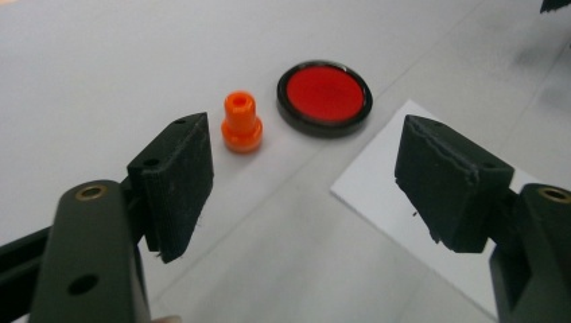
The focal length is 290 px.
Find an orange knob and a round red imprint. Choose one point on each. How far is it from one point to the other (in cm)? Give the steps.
Orange knob: pixel (243, 128), depth: about 17.6 cm
Round red imprint: pixel (323, 90), depth: about 21.0 cm
Difference across the image: about 6.1 cm
Depth difference = 21.0 - 17.6 = 3.4 cm
Straight-line distance = sqrt(difference across the image^2 + depth difference^2) = sqrt(6.1^2 + 3.4^2) = 7.0 cm
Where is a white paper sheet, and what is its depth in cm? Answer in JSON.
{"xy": [364, 187], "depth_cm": 18.1}
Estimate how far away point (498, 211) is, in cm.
7.5
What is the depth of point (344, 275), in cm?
15.1
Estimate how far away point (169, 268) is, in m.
0.146
